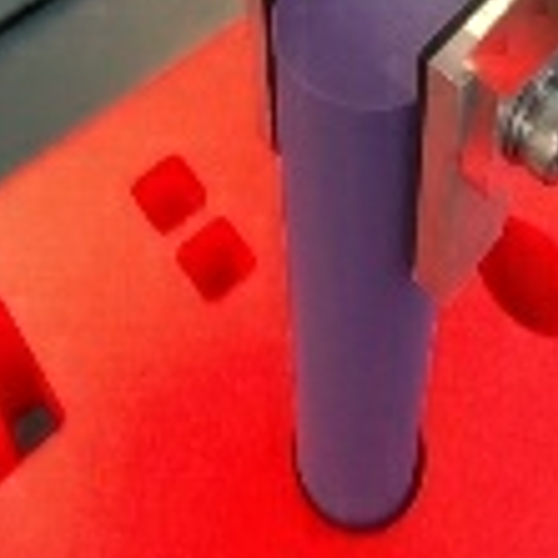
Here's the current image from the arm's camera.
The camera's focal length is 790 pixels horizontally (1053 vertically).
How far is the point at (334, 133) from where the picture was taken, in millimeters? 120
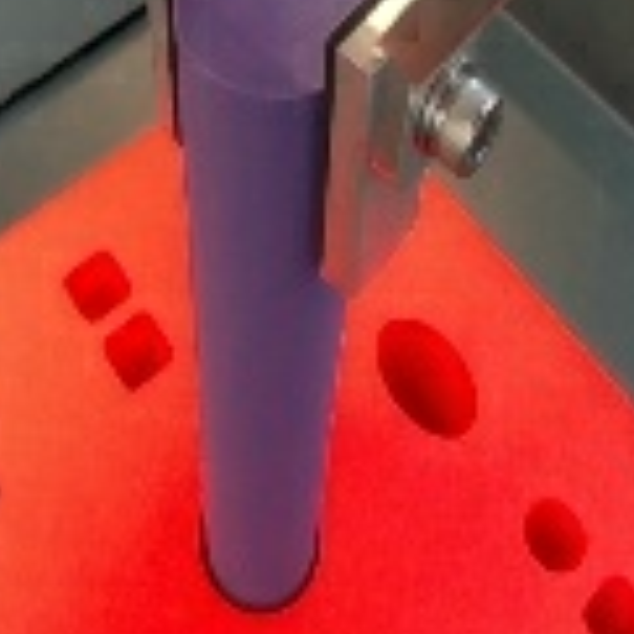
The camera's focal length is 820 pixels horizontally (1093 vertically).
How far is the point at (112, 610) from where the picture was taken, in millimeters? 222
